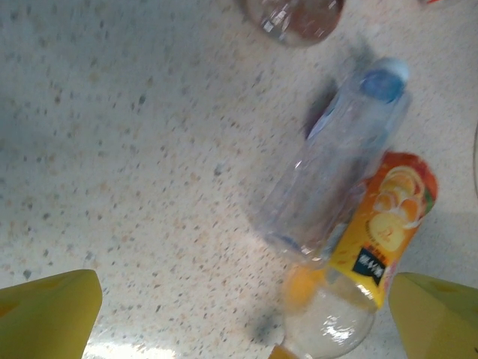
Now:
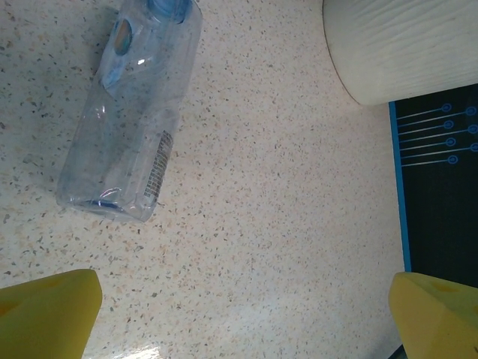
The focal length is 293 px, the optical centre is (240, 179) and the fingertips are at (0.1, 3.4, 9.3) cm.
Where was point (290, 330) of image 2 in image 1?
out of view
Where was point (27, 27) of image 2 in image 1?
[277, 81]
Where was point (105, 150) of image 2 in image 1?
[288, 191]
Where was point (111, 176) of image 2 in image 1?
[284, 214]
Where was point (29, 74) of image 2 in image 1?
[266, 117]
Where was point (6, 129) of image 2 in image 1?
[239, 154]
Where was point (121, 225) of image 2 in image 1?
[276, 257]
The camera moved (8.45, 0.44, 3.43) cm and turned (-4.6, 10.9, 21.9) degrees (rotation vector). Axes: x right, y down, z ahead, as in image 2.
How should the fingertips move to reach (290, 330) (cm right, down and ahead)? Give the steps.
Match in image 1: out of view, so can't triangulate
Depth: about 31.2 cm
Right of the camera: about 5.4 cm
Down from the camera: about 16.3 cm
From the fingertips = (right, down, depth) - fingertips = (5.4, 16.3, 31.2) - (0.1, 3.4, 9.3) = (5.3, 12.9, 21.9) cm
Between the fingers? no
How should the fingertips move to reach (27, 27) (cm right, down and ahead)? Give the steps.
Match in image 1: (277, 81)
Lens distortion: small
Corrected for the turn = (277, 81) rotated by (4.6, -10.9, -21.9) degrees = (177, 58)
Parallax in x = 177 - 27 = 150 px
Pixels from centre = 177 - 240 = -63 px
Depth = (focal length * move right - pixels from centre * move ahead) / parallax = (293 * 8.45 - (-63) * 3.43) / 150 = (2475.85 - (-216.09)) / 150 = 2691.94 / 150 = 17.9 cm
Right of the camera = (x - centre x) * depth / focal length = (27 - 240) * 17.9 / 293 = -13.0 cm
Down from the camera = (y - centre y) * depth / focal length = (27 - 179) * 17.9 / 293 = -9.3 cm
From the fingertips = (right, down, depth) - fingertips = (-13.0, -9.3, 17.9) - (0.1, 3.4, 9.3) = (-13.1, -12.7, 8.6) cm
Between the fingers? no
